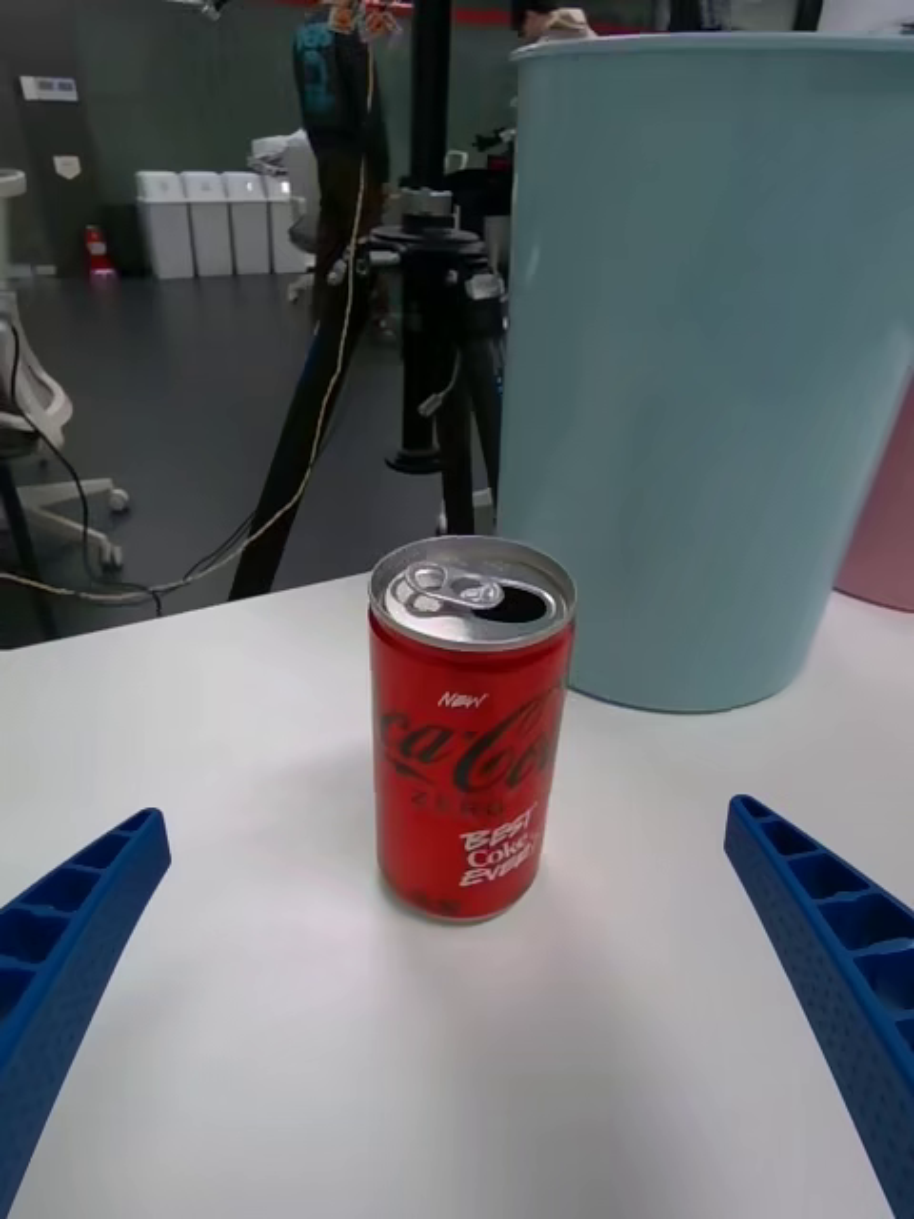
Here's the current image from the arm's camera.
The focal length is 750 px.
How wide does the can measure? 48mm
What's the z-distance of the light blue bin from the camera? 227mm
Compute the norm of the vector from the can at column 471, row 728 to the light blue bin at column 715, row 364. 137mm
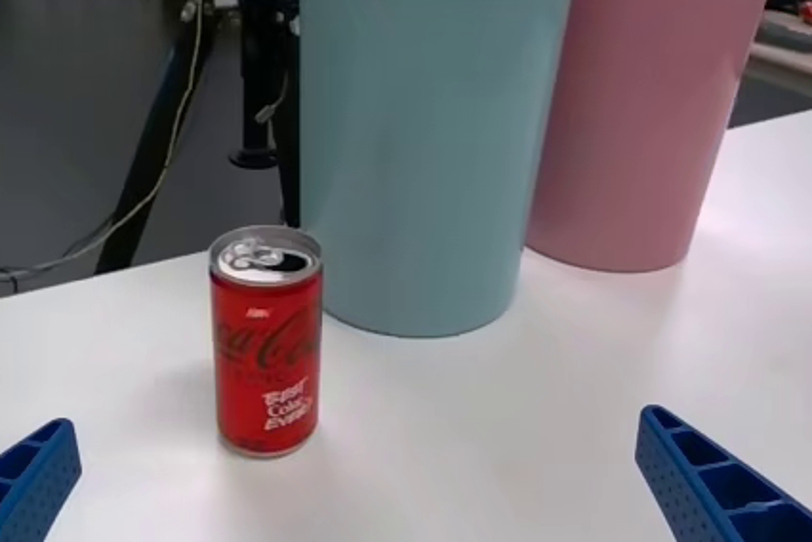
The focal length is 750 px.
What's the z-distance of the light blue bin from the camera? 395mm
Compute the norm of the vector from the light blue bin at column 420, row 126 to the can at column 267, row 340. 140mm
